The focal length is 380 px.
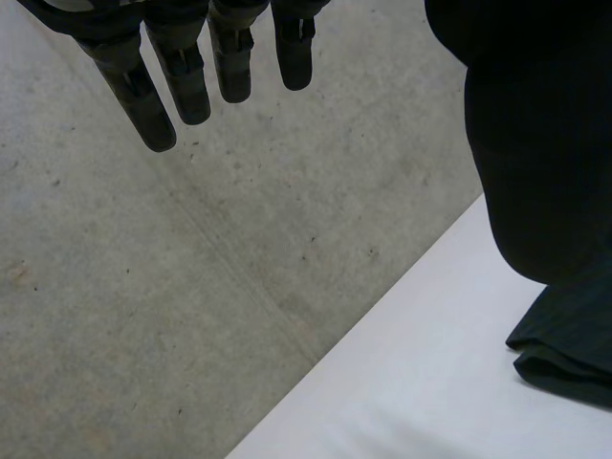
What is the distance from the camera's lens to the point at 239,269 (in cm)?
63.3

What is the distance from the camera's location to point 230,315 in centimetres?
61.6

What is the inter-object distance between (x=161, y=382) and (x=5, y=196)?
356 mm

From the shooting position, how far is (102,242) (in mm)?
574

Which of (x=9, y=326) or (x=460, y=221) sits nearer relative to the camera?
(x=9, y=326)

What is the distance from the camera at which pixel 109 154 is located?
1.963 ft

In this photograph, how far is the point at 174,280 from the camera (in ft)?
1.96

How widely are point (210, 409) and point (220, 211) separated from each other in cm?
31.7

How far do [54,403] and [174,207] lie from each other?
1.069 ft

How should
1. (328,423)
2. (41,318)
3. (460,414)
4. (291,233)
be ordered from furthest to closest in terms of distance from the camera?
1. (291,233)
2. (41,318)
3. (328,423)
4. (460,414)

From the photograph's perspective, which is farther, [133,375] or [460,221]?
[460,221]

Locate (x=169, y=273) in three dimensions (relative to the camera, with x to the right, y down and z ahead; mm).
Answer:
(-218, 66, 597)

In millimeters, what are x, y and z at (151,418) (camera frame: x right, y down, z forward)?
(-231, 276, 554)

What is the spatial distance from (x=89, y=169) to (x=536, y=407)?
2.097ft

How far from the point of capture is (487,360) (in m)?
0.35

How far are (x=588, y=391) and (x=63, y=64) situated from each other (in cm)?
77.6

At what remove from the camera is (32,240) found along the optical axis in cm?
54.4

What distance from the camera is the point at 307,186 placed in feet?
2.29

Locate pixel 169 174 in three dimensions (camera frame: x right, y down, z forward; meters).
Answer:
(-0.228, -0.097, 0.623)

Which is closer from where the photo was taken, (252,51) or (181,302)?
(181,302)

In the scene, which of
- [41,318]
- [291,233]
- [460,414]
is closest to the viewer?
[460,414]

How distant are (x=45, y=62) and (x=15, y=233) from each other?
277mm

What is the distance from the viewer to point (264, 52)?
0.72 m
